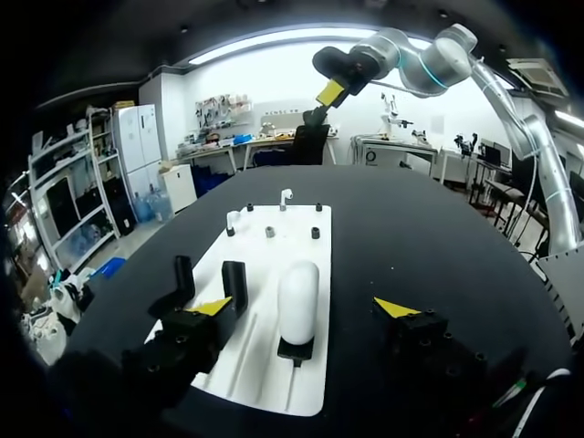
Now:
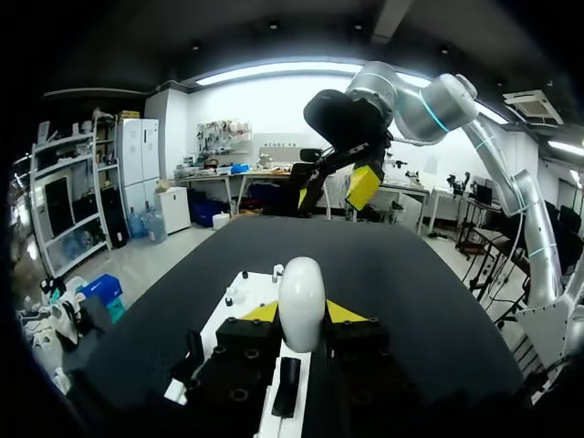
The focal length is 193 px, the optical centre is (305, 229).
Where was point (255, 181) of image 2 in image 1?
[260, 149]
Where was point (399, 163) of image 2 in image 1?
[404, 123]
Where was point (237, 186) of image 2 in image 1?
[242, 157]
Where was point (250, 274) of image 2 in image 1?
[255, 207]
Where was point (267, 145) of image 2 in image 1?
[269, 113]
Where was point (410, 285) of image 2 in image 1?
[432, 213]
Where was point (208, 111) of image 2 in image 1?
[204, 89]
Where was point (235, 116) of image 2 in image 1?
[233, 90]
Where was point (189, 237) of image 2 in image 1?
hidden
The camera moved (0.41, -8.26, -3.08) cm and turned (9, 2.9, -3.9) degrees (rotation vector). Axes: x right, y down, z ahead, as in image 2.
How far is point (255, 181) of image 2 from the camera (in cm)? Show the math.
Same point in image 1: (260, 149)
Lens distortion: too large to triangulate
Estimated depth ≈ 285.6 cm
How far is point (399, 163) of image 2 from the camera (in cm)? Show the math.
Same point in image 1: (404, 123)
Lens distortion: too large to triangulate
Estimated depth ≈ 230.1 cm
